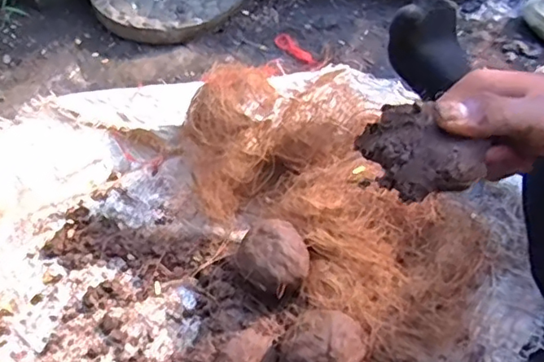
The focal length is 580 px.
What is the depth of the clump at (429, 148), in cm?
31.8
